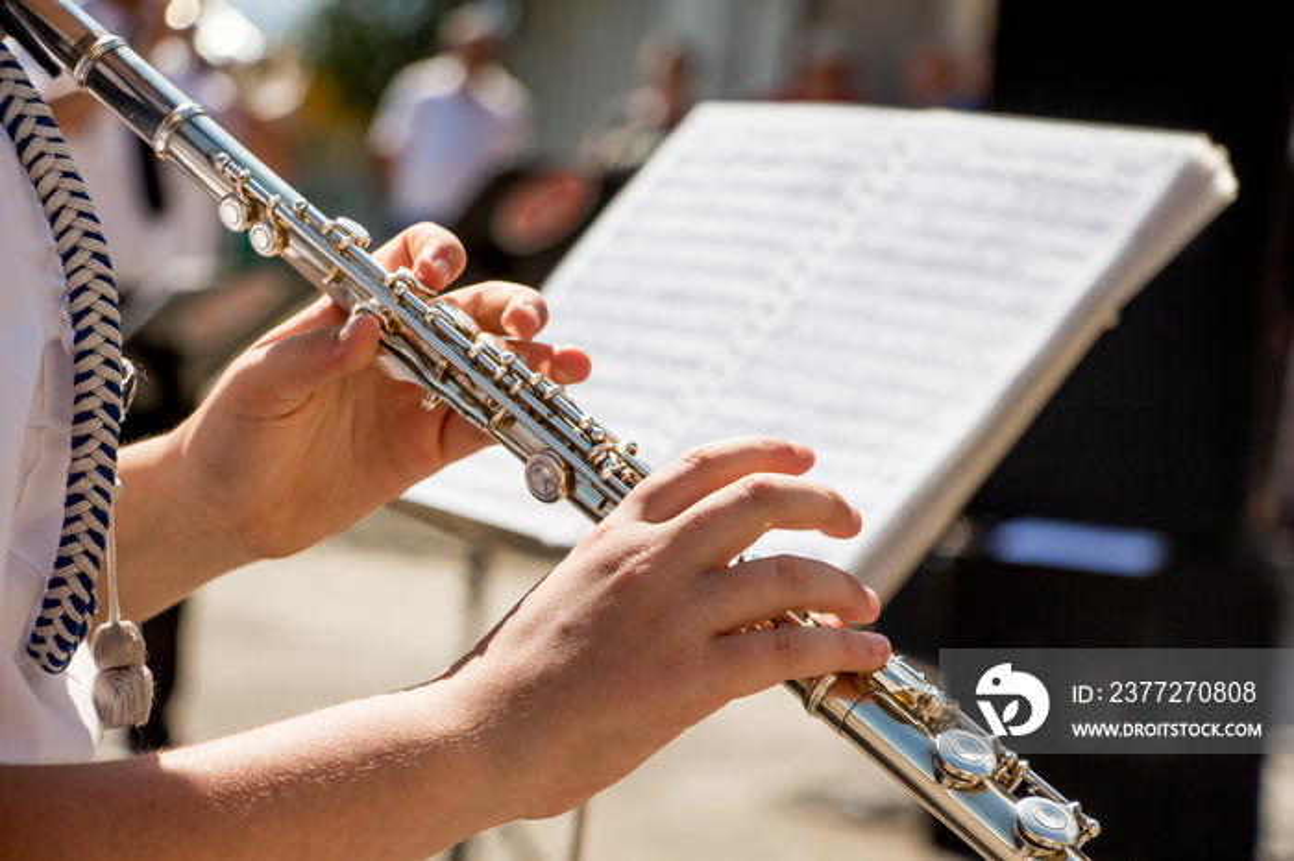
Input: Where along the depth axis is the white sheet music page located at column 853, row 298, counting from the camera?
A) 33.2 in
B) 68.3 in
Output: A) 33.2 in
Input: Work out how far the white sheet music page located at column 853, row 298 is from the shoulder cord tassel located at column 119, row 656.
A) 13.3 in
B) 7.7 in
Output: A) 13.3 in
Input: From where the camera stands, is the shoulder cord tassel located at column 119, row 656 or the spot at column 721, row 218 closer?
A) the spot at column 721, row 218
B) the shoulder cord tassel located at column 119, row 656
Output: B) the shoulder cord tassel located at column 119, row 656
